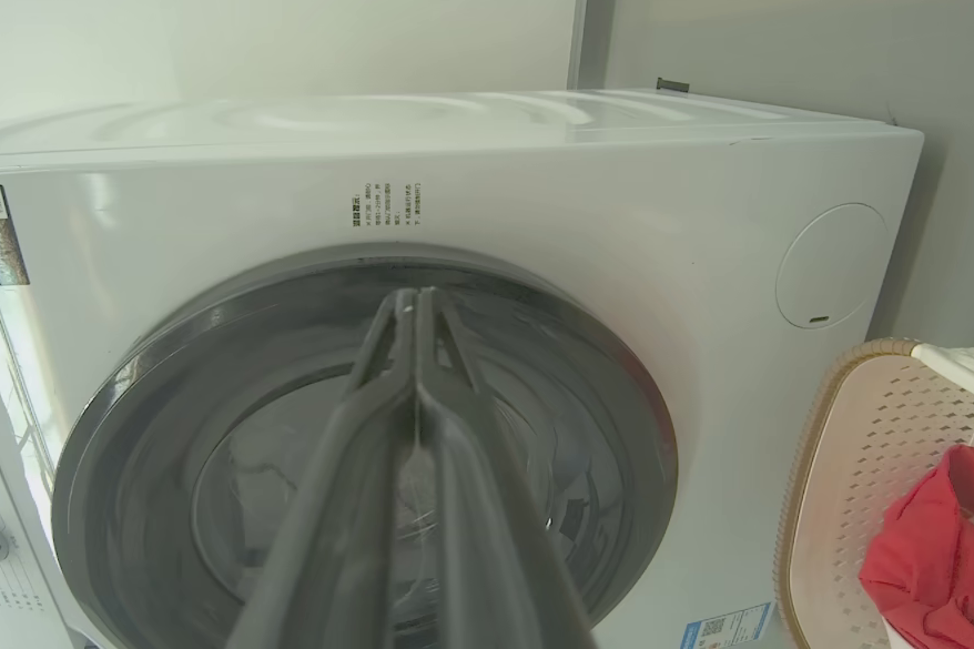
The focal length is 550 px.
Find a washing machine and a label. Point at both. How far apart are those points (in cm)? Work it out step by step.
Washing machine: pixel (108, 273), depth ~ 37.1 cm
Label: pixel (388, 201), depth ~ 38.0 cm
Difference across the image ~ 19.7 cm
Depth difference = 38.0 - 37.1 = 0.9 cm
Distance = sqrt(difference across the image**2 + depth difference**2) = sqrt(19.7**2 + 0.9**2) = 19.7 cm
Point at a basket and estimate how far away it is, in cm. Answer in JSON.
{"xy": [915, 397], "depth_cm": 38.1}
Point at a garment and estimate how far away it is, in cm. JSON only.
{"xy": [941, 578], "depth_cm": 36.7}
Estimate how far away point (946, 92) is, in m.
0.433
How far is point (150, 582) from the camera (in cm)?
44.7
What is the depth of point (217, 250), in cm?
37.7
